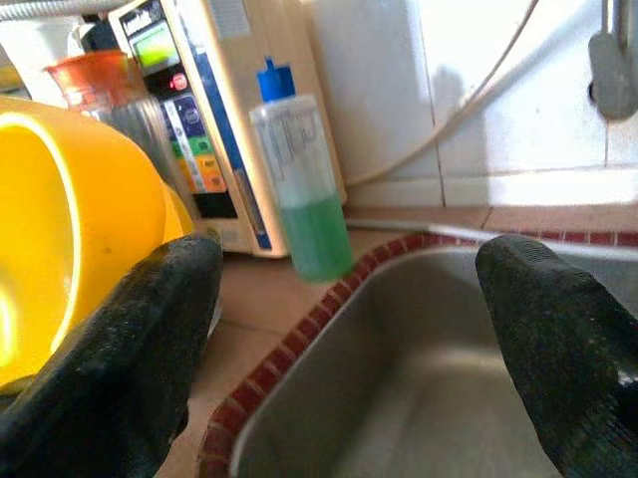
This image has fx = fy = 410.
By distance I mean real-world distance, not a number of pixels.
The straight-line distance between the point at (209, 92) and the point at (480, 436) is 41.4 cm.
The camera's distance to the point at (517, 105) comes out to 40.7 cm.
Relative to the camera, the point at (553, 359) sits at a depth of 6.9 cm.
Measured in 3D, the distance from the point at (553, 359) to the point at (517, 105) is 40.4 cm.
